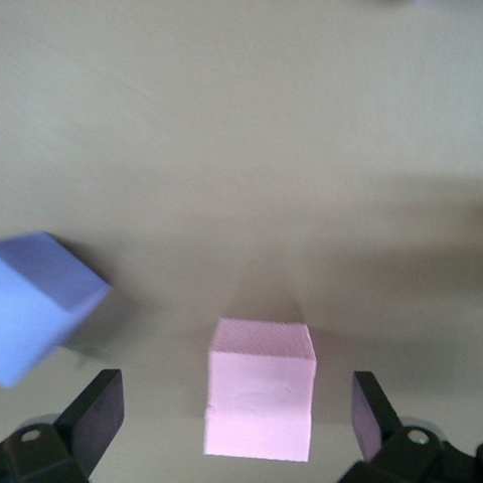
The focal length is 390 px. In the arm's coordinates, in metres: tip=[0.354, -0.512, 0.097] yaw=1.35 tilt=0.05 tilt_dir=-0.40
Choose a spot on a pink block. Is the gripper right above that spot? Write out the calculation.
Pink block: pixel (262, 361)
Going straight down, the gripper lands at: (245, 335)
Gap right in the image ≈ 0.010 m
Gap up in the image ≈ -0.009 m
Image right, in the arm's axes = (cos(yaw), sin(yaw)) = (cos(1.35), sin(1.35)) = (0.219, 0.976)
Image up, in the arm's axes = (-sin(yaw), cos(yaw)) = (-0.976, 0.219)
Move = gap right × image right + gap up × image up = 0.010 × (0.219, 0.976) + (-0.009) × (-0.976, 0.219) = (0.011, 0.008) m
Goal = tip + move = (0.354, -0.512) + (0.011, 0.008) = (0.365, -0.504) m
Distance to move = √(0.011² + 0.008²) = 0.014 m
Lined up (within 0.02 m)? 0.014 < 0.02, so yes
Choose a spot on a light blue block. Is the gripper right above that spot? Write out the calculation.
Light blue block: pixel (15, 299)
Going straight down, the gripper lands at: (245, 335)
Gap right in the image ≈ -0.123 m
Gap up in the image ≈ 0.030 m
Image right, in the arm's axes = (cos(yaw), sin(yaw)) = (cos(1.35), sin(1.35)) = (0.219, 0.976)
Image up, in the arm's axes = (-sin(yaw), cos(yaw)) = (-0.976, 0.219)
Move = gap right × image right + gap up × image up = -0.123 × (0.219, 0.976) + 0.030 × (-0.976, 0.219) = (-0.056, -0.113) m
Goal = tip + move = (0.354, -0.512) + (-0.056, -0.113) = (0.298, -0.625) m
Distance to move = √((-0.056)² + (-0.113)²) = 0.126 m
Lined up (within 0.02 m)? 0.126 ≥ 0.02, so no
